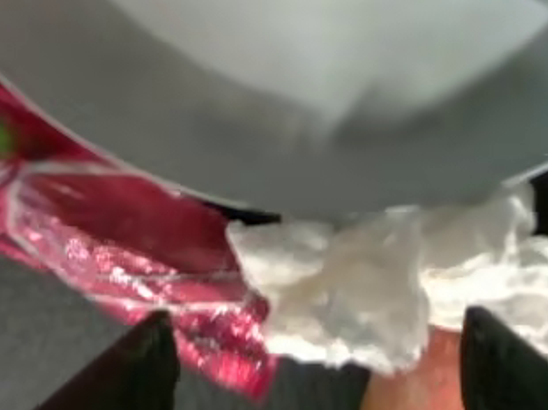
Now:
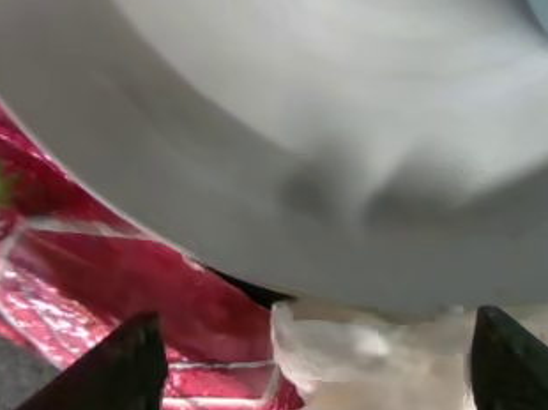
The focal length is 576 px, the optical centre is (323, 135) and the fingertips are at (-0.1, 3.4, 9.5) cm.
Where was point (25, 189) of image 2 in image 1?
[25, 139]
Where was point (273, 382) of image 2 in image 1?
[247, 288]
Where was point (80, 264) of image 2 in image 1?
[77, 198]
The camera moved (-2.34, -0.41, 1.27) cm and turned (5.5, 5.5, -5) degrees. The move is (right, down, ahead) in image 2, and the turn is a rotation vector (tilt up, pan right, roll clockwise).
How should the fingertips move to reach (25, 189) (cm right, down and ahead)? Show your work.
Match in image 1: (25, 139)
Lens distortion: small
With the camera's turn undone = (25, 139) rotated by (-5.5, -5.5, 5) degrees = (-52, 166)
Disparity in x = -52 - 25 = -77 px
Pixels from centre = -52 - 323 = -375 px
Depth = (focal length * move right - pixels from centre * move ahead) / disparity = (576 * (-2.34) - (-375) * 1.27) / (-77) = (-1347.84 - (-476.25)) / (-77) = -871.59 / (-77) = 11.3 cm
Right of the camera = (x - centre x) * depth / focal length = (25 - 323) * 11.3 / 576 = -5.8 cm
Down from the camera = (y - centre y) * depth / focal length = (189 - 135) * 11.3 / 576 = 1.1 cm
From the fingertips = (right, down, depth) - fingertips = (-5.8, 1.1, 11.3) - (-0.1, 3.4, 9.5) = (-5.7, -2.3, 1.8) cm
Between the fingers? no
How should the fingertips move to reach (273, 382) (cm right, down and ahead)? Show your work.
Match in image 1: (247, 288)
Lens distortion: small
With the camera's turn undone = (247, 288) rotated by (-5.5, -5.5, 5) degrees = (170, 342)
Disparity in x = 170 - 273 = -103 px
Pixels from centre = 170 - 323 = -153 px
Depth = (focal length * move right - pixels from centre * move ahead) / disparity = (576 * (-2.34) - (-153) * 1.27) / (-103) = (-1347.84 - (-194.31)) / (-103) = -1153.53 / (-103) = 11.2 cm
Right of the camera = (x - centre x) * depth / focal length = (273 - 323) * 11.2 / 576 = -1.0 cm
Down from the camera = (y - centre y) * depth / focal length = (382 - 135) * 11.2 / 576 = 4.8 cm
From the fingertips = (right, down, depth) - fingertips = (-1.0, 4.8, 11.2) - (-0.1, 3.4, 9.5) = (-0.9, 1.4, 1.7) cm
Between the fingers? no
